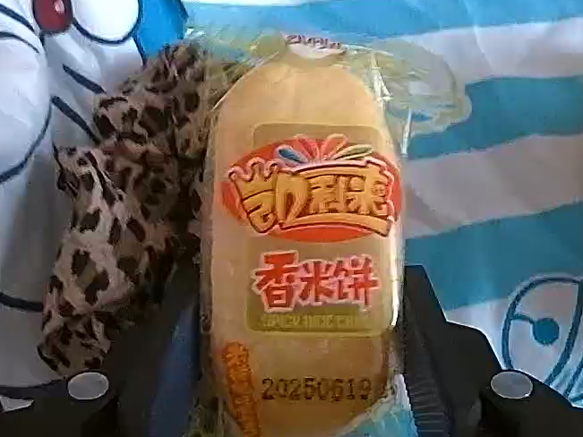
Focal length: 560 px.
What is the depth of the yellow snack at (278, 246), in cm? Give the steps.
Physical span ≈ 3.9 cm
Edges: (205, 245), (400, 248)
Span in pixels = √((400 − 205)² + (248 − 245)²) = 195 px
Depth = focal length × physical span / span in pixels = 560 × 3.9 / 195 = 11.2 cm
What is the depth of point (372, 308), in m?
0.10
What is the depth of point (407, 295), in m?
0.10
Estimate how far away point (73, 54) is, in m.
0.16
